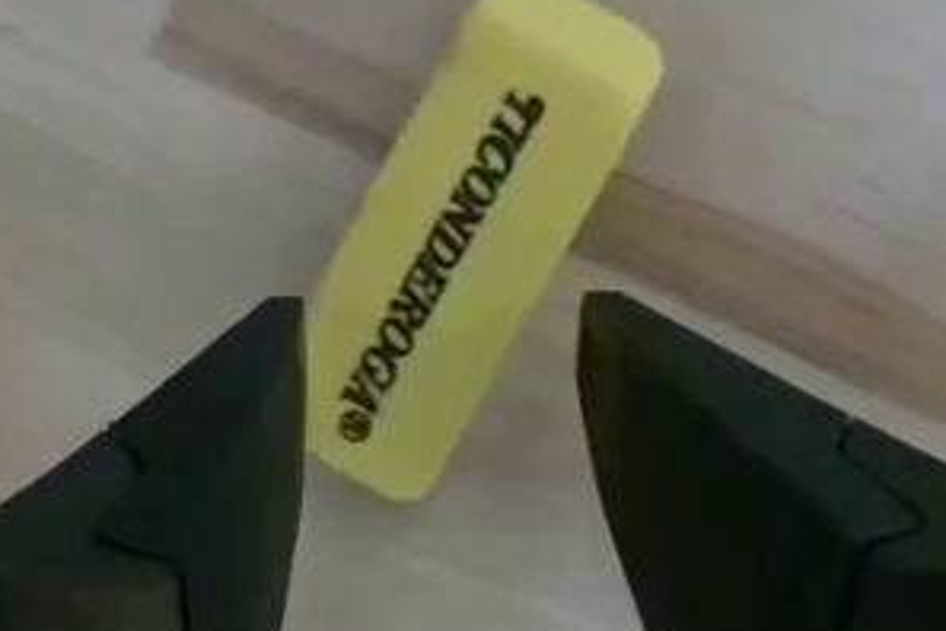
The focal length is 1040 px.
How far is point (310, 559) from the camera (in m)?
0.13
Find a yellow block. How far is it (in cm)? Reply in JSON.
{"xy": [508, 151], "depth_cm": 11.3}
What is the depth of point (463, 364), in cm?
11.4
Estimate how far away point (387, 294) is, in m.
0.12
